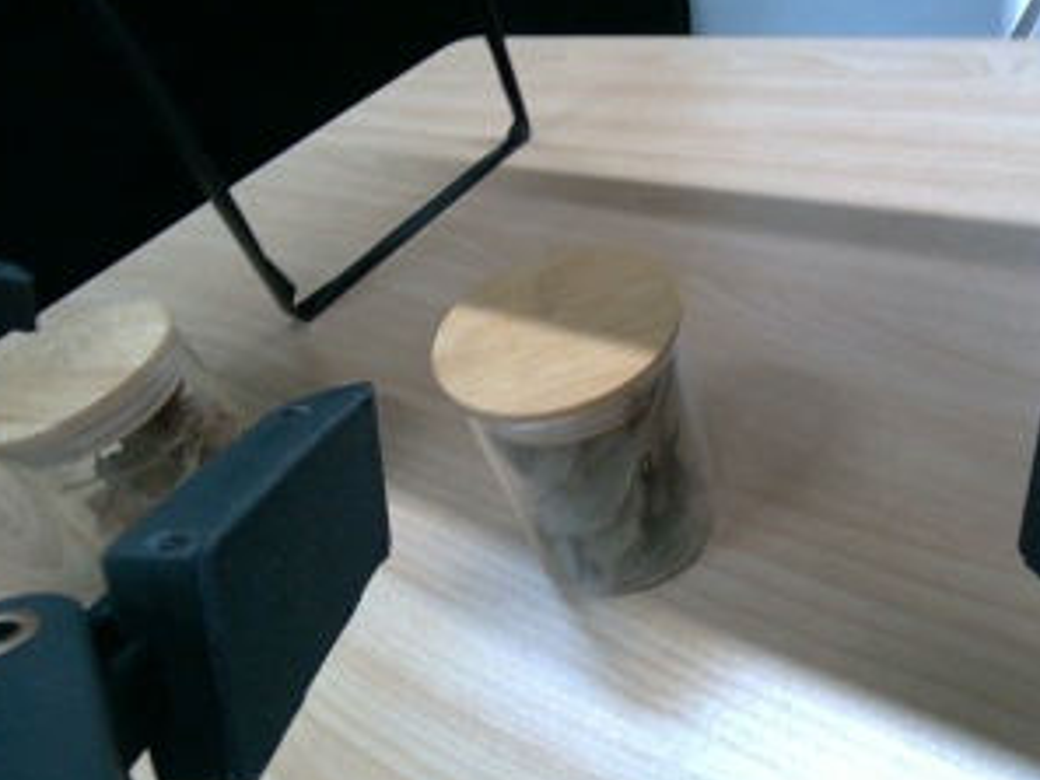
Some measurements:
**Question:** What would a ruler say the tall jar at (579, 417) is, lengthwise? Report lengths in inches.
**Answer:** about 4.0 in

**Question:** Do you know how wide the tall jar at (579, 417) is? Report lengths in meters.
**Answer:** about 0.058 m

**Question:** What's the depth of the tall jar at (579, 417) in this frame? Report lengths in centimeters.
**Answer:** about 18.1 cm

